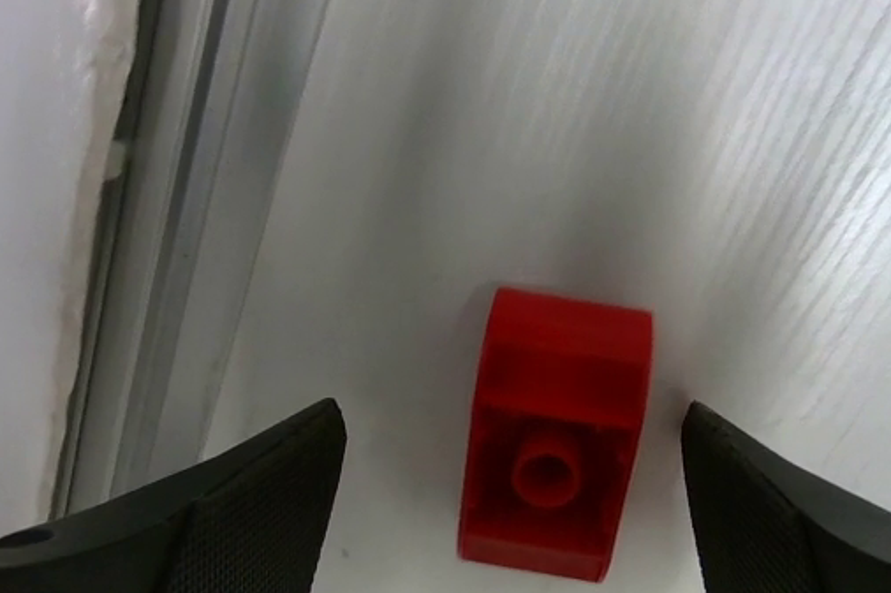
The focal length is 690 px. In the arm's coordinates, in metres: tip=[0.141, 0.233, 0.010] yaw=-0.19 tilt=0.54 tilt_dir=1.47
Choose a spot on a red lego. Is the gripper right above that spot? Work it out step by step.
Red lego: at (560, 400)
Going straight down, the gripper lands at: (510, 417)
Gap right in the image ≈ 0.012 m
Gap up in the image ≈ 0.013 m
Image right, in the arm's axes = (cos(yaw), sin(yaw)) = (cos(-0.19), sin(-0.19)) = (0.982, -0.189)
Image up, in the arm's axes = (-sin(yaw), cos(yaw)) = (0.189, 0.982)
Move = gap right * image right + gap up * image up = 0.012 * (0.982, -0.189) + 0.013 * (0.189, 0.982) = (0.014, 0.010) m
Target = tip + move = (0.141, 0.233) + (0.014, 0.010) = (0.155, 0.243) m
Distance to move = sqrt(0.014^2 + 0.010^2) = 0.017 m
Lined up (within 0.02 m)? 0.017 < 0.02, so yes
